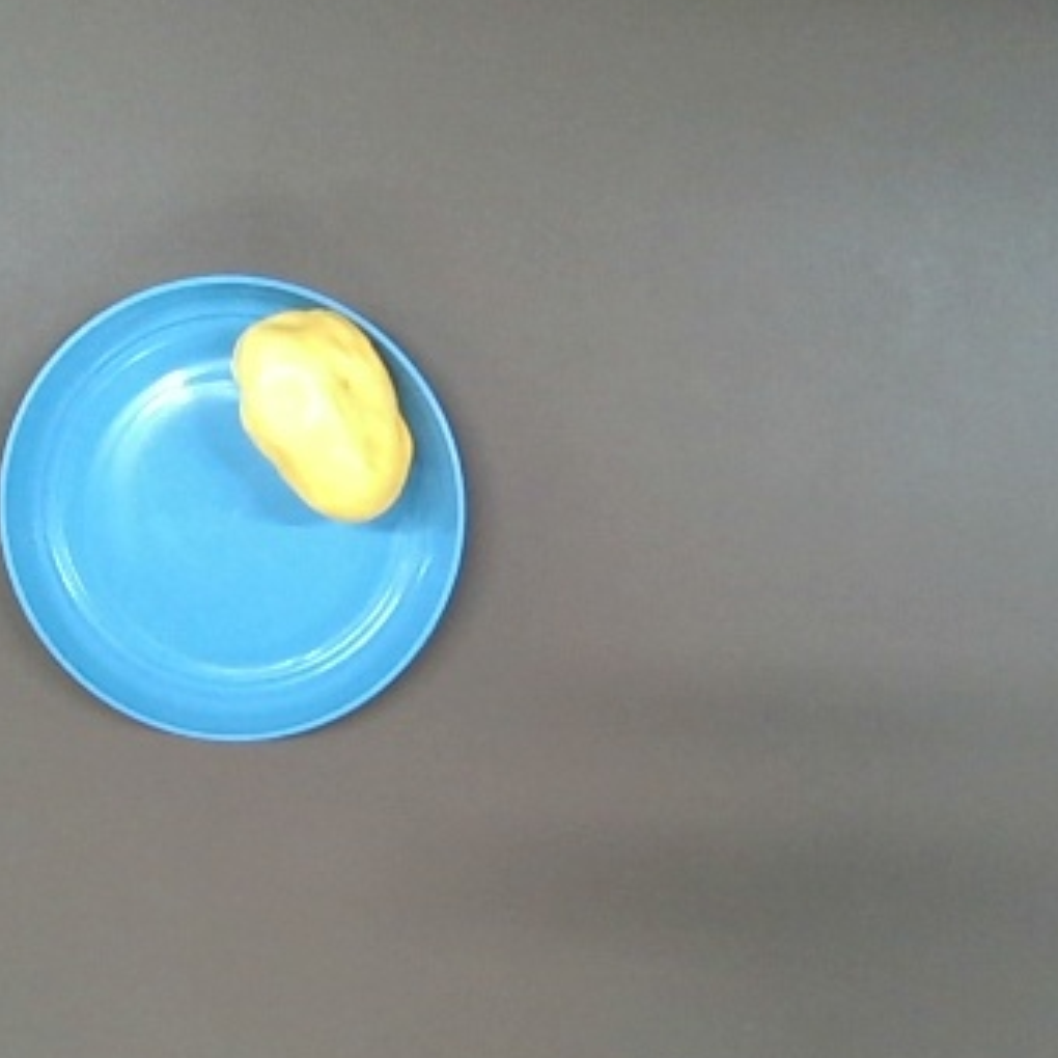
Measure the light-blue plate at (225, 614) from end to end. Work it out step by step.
True size ≈ 20.0 cm
Endpoints: (233, 275), (233, 739)
Apparent size = 739 - 275 = 464 px
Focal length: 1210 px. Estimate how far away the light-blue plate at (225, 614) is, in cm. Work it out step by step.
Distance from the camera = focal length × true size / apparent size = 1210 × 20.0 / 464 = 52.2 cm
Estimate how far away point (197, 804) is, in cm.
56.4
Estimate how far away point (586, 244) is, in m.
0.52
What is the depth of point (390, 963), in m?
0.58
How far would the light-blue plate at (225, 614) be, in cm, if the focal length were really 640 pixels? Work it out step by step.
Distance from the camera = focal length × true size / apparent size = 640 × 20.0 / 464 = 27.6 cm
